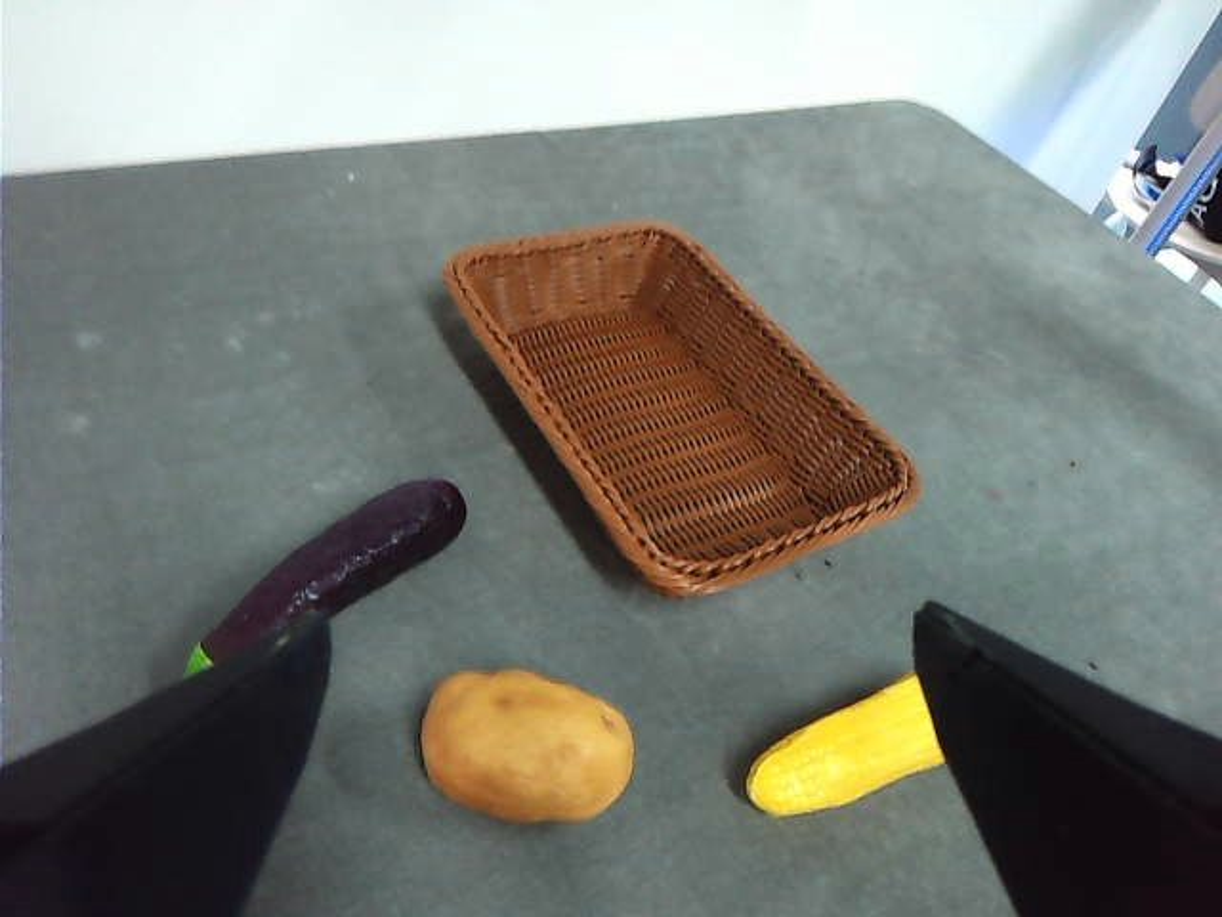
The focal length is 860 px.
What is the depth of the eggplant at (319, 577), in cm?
40.5
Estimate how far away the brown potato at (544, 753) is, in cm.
37.0
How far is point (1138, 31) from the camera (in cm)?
122.2
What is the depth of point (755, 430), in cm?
58.9
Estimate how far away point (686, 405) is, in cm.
59.8
